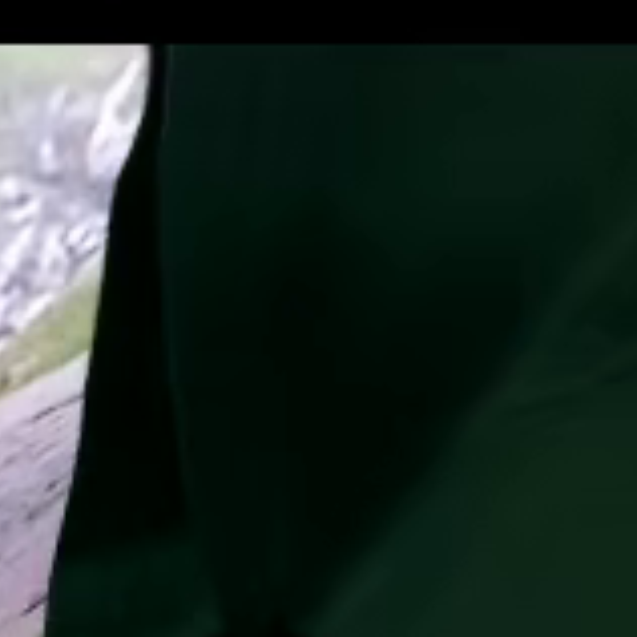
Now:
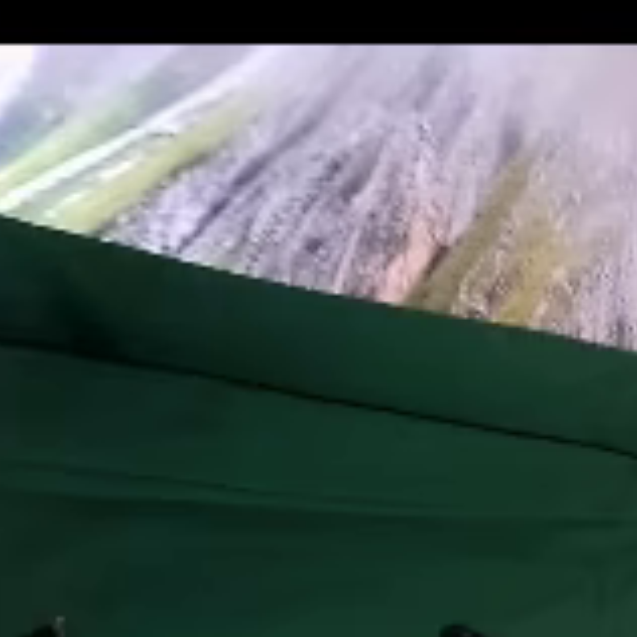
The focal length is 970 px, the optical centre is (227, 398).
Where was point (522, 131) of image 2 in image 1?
out of view
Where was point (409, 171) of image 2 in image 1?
out of view
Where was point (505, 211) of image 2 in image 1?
out of view
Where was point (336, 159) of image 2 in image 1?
out of view
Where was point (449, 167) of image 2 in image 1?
out of view
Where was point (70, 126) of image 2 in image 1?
out of view
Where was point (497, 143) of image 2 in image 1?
out of view
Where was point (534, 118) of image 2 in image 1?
out of view
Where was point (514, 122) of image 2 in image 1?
out of view
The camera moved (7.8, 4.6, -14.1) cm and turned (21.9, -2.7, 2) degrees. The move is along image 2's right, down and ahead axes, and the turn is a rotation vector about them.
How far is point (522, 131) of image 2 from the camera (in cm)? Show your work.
Same point in image 1: out of view, so can't triangulate
Depth by eye: about 41.7 cm
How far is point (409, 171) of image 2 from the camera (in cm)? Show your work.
Same point in image 1: out of view, so can't triangulate
Depth by eye: about 39.5 cm
